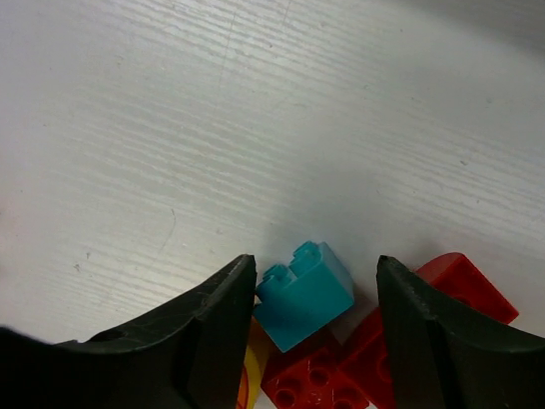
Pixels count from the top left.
How big is the sideways gap from the hand to the teal brick, and which way in m? Number only. Use signs: + is left.
Answer:
+0.004
